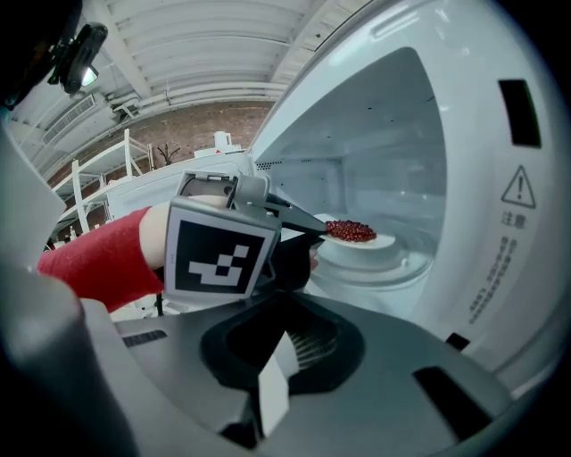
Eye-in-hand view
### Need to know if point (227, 295) is further from the camera than point (354, 182).
(A) Yes
(B) No
(B)

### Please report the distance between the lens and point (271, 200).
(A) 234 mm
(B) 156 mm
(B)

### What's the camera depth reading for point (205, 212)?
(A) 6 mm
(B) 62 mm
(C) 13 mm
(D) 29 mm
(B)

### Which is closer to the camera if you compare point (186, 231) and point (293, 200)?
(A) point (293, 200)
(B) point (186, 231)
(B)

### If you measured straight from point (271, 200) to point (293, 200) with a ruler, what would you get?
(A) 271 mm
(B) 169 mm
(C) 65 mm
(D) 105 mm
(B)

### Is point (247, 245) less than 100 mm from the camera?
(A) No
(B) Yes
(B)

### How far are point (205, 212) and point (247, 245) from each other?
(A) 28 mm
(B) 56 mm
(A)

